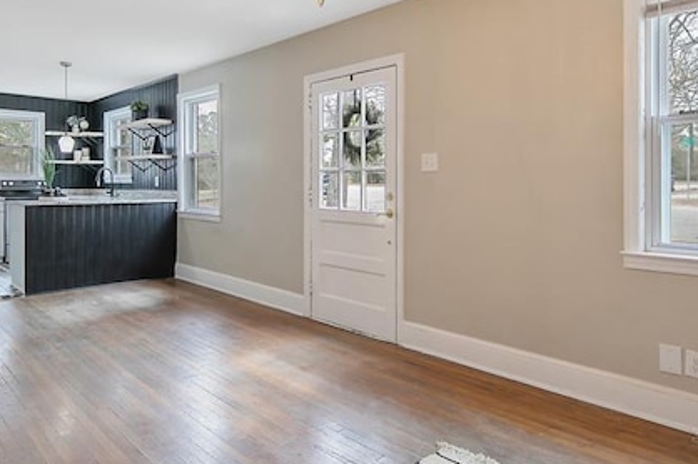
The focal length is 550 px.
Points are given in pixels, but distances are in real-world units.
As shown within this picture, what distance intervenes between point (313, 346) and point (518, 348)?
4.45 ft

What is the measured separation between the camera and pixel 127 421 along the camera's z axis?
262 cm

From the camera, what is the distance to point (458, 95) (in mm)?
3595

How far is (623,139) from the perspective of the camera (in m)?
2.94

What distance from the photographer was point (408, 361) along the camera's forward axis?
3.69 meters

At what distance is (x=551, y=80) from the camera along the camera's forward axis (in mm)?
3170

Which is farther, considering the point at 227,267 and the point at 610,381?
the point at 227,267

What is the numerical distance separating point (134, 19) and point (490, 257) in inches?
126

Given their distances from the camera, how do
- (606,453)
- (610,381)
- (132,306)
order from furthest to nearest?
1. (132,306)
2. (610,381)
3. (606,453)

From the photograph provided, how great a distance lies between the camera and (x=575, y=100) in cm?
309

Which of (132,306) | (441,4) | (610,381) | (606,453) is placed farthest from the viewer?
(132,306)

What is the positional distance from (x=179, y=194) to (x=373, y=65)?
3.20 m

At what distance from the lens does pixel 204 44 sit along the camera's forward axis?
16.0ft

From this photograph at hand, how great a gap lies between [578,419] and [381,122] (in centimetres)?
226

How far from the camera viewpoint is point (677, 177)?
2921 mm

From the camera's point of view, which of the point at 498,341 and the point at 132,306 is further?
the point at 132,306

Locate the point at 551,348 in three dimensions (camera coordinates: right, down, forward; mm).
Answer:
(1112, 635, 3272)

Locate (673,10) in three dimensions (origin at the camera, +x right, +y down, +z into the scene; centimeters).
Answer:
(158, -109, 280)

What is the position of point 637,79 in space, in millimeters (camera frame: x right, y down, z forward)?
(1430, -776, 2877)

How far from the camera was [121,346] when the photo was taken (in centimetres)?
372

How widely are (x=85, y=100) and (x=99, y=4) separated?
498cm

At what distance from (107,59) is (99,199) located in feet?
5.22

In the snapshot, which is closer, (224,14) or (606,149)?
(606,149)
